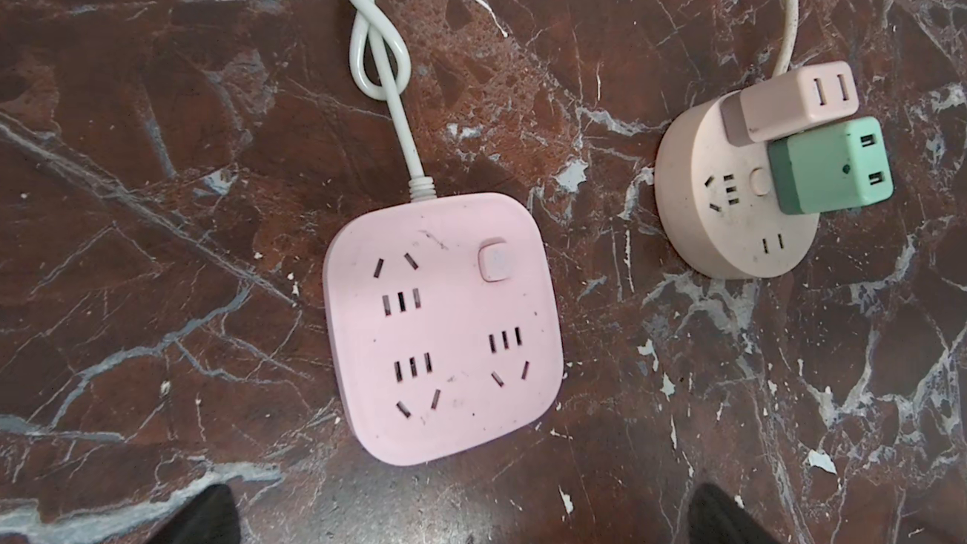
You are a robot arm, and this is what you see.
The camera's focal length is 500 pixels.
> Someone sees this photo reflected in a mirror. Which half, left or right, should they look at to find the round beige socket hub?
left
> In a swap of the round beige socket hub and the pink adapter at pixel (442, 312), is the round beige socket hub's trip across the image toward the right or left?
left
> Which of the image's two halves, left or right, should you print if you want the green plug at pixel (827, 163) in the print?
right
> If air were blown at the green plug from the photo's middle outward, which way would the green plug be pushed, left or right?
right
